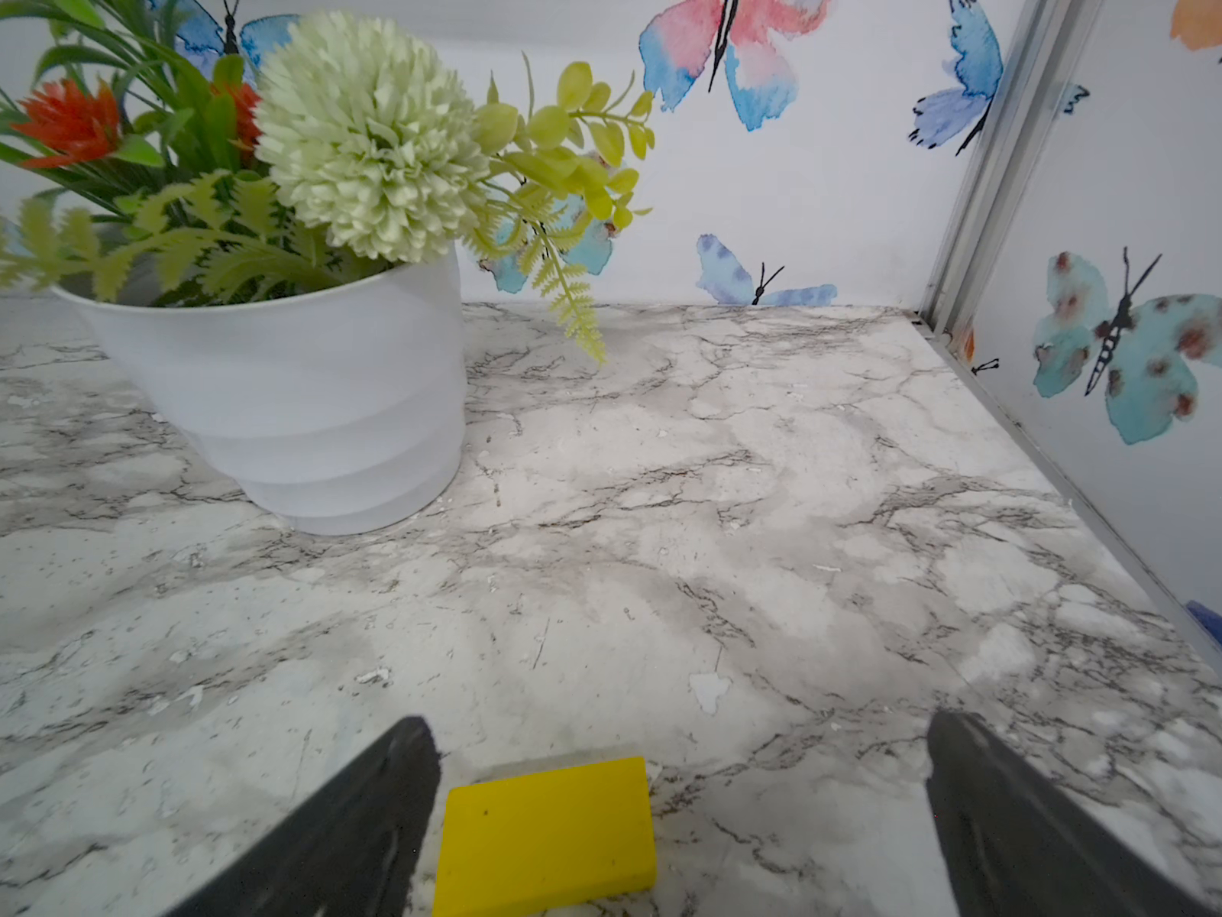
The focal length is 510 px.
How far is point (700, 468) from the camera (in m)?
0.29
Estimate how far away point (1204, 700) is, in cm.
20.8
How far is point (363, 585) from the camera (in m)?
0.22
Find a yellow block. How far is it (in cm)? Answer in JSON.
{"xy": [547, 838], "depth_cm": 15.2}
